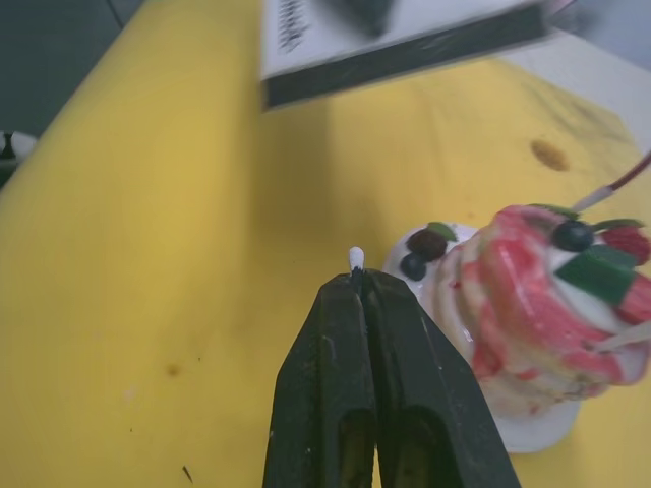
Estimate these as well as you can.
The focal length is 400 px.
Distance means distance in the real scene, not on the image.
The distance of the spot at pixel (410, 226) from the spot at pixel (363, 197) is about 3.4cm.
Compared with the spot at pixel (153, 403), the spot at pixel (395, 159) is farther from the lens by 13.1cm.
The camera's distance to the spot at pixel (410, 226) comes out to 24.3cm.
